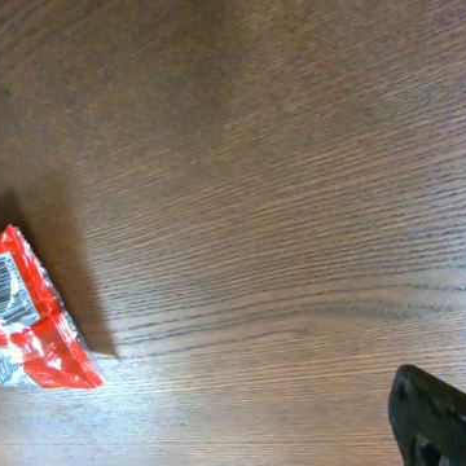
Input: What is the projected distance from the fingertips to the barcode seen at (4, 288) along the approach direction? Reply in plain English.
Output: Still 11.8 centimeters.
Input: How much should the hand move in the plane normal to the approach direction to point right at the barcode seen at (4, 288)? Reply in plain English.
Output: The sideways and vertical offset from the gripper's axis to the barcode seen at (4, 288) is 9.7 centimeters to the left and 4.9 centimeters down.
